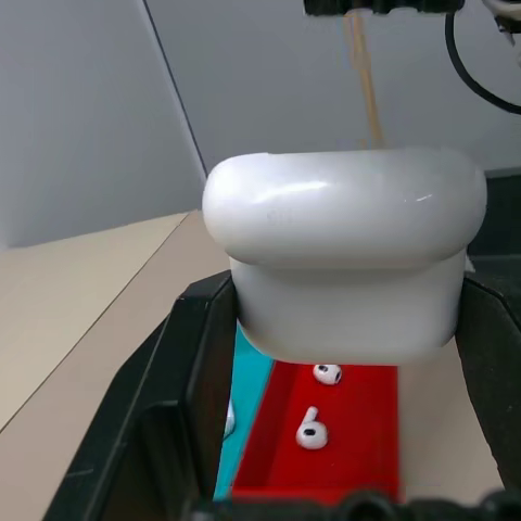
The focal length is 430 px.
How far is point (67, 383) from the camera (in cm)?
37.3
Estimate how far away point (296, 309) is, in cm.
9.2
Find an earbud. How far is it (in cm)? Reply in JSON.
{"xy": [313, 434], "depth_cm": 24.1}
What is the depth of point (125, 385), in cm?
6.4
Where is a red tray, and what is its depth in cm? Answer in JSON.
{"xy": [325, 472], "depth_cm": 22.6}
